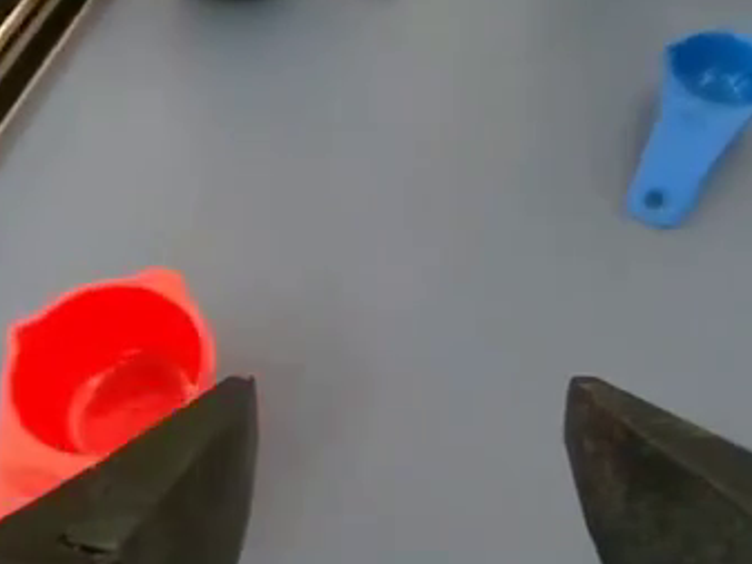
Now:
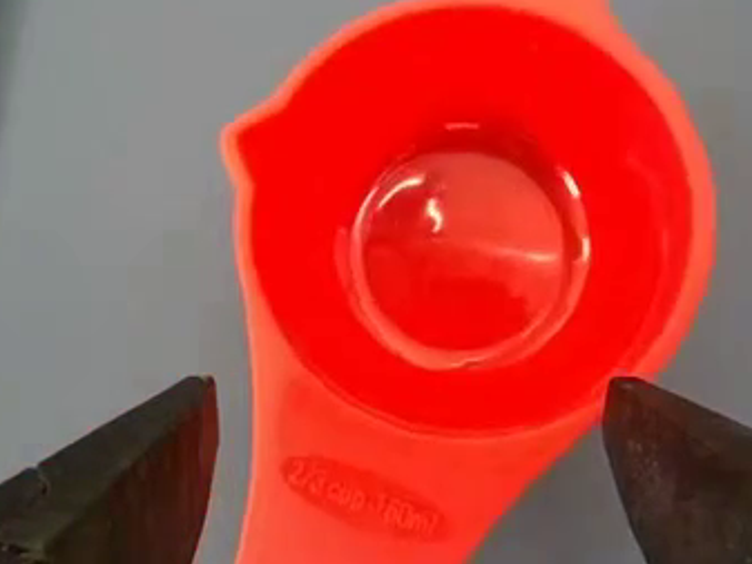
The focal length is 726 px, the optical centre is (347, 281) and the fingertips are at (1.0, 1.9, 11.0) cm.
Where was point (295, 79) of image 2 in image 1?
[45, 301]
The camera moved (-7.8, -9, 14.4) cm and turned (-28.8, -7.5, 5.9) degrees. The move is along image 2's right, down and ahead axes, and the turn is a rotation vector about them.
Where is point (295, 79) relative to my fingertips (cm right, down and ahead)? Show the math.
Match in image 1: (45, 301)
Lens distortion: small
Corrected for the turn = (45, 301) rotated by (28.8, 7.5, -5.9) degrees = (111, -53)
Disparity in x = 111 - 295 = -184 px
Pixels from centre = 111 - 347 = -236 px
Depth = (focal length * move right - pixels from centre * move ahead) / disparity = (726 * (-7.8) - (-236) * 14.4) / (-184) = (-5662.8 - (-3398.4)) / (-184) = -2264.4 / (-184) = 12.3 cm
Right of the camera = (x - centre x) * depth / focal length = (295 - 347) * 12.3 / 726 = -0.9 cm
Down from the camera = (y - centre y) * depth / focal length = (79 - 281) * 12.3 / 726 = -3.4 cm
From the fingertips = (right, down, depth) - fingertips = (-0.9, -3.4, 12.3) - (1.0, 1.9, 11.0) = (-1.9, -5.3, 1.3) cm
Between the fingers? no
